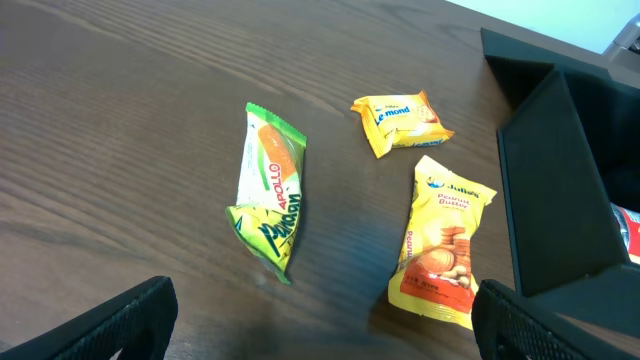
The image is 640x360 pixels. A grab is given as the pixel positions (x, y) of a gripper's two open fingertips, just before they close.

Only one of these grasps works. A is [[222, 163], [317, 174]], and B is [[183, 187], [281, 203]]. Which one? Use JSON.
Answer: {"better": "A", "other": "finger_hits_object"}

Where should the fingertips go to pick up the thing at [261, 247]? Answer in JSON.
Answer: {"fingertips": [[223, 186], [311, 195]]}

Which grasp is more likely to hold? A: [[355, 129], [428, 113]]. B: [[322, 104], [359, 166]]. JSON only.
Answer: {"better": "A", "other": "misses"}

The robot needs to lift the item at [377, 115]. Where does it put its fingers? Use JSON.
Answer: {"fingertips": [[401, 94], [438, 158]]}

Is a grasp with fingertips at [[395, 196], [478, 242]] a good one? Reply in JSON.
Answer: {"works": true}

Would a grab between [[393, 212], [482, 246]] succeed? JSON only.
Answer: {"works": true}

